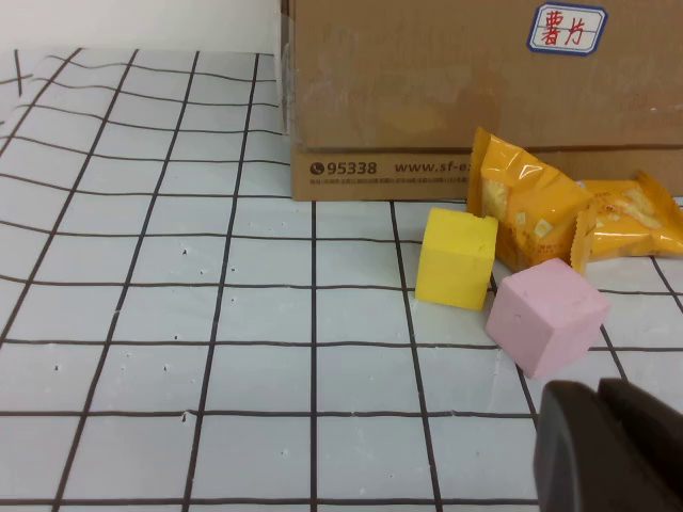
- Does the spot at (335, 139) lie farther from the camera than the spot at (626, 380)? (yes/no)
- yes
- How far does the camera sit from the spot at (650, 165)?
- ~39 cm
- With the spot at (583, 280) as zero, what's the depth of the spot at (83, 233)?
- ~7 cm
